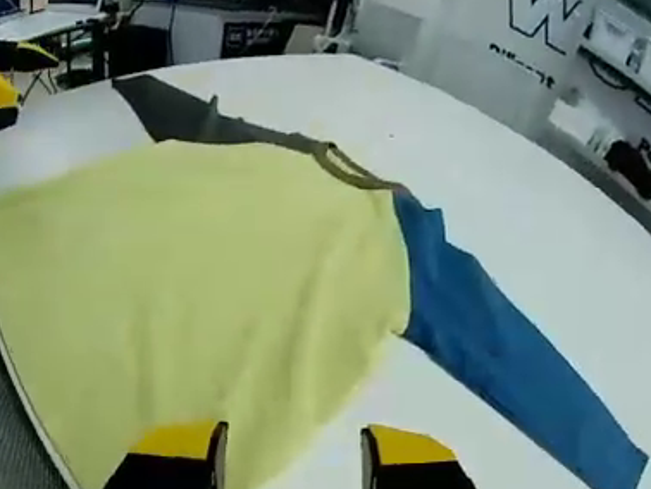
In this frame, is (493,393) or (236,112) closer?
(493,393)

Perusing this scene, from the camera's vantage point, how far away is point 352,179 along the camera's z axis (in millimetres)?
423

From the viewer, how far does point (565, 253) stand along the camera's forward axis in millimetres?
462

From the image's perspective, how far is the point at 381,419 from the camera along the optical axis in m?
0.216

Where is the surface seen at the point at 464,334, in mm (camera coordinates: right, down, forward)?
(118, 74, 285)

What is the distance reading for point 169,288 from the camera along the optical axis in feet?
0.816

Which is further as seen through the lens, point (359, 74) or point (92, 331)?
point (359, 74)

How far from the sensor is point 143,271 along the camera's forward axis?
0.253m

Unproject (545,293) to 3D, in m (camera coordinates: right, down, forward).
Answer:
(0.260, 0.053, 0.370)

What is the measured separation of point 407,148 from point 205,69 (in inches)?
18.02

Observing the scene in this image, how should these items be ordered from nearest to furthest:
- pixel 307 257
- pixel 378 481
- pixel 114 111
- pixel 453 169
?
pixel 378 481
pixel 307 257
pixel 114 111
pixel 453 169

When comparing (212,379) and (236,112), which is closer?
(212,379)

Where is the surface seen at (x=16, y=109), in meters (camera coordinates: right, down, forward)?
(-0.472, -0.225, 0.387)

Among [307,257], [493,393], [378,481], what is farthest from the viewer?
[307,257]

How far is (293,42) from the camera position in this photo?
2.288m

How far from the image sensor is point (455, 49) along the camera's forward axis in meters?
1.212

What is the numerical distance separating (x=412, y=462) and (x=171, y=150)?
0.407 meters

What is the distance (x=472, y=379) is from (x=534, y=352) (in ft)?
0.298

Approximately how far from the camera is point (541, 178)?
2.248 feet

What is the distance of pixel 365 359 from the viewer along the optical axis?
0.242 metres

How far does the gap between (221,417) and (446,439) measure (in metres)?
0.150

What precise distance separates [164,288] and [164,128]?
28.9cm

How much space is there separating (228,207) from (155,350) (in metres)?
0.162
